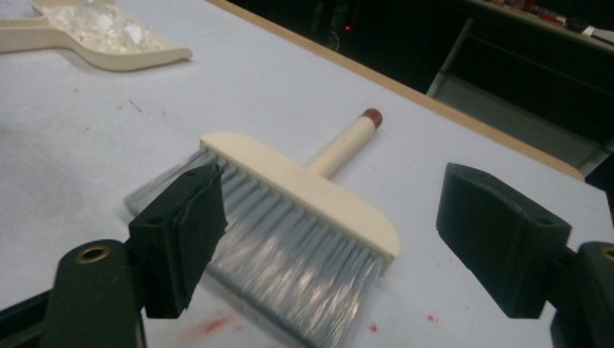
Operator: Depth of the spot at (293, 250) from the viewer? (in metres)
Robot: ~0.189 metres.
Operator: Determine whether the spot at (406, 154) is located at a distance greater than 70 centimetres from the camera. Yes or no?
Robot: No.
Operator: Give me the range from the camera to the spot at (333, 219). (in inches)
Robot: ~8.0 inches.
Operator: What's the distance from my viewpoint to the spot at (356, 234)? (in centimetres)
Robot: ~19.9 centimetres.
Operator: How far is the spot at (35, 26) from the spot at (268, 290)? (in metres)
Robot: ~0.339 metres.
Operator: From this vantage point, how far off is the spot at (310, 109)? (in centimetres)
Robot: ~34.8 centimetres.
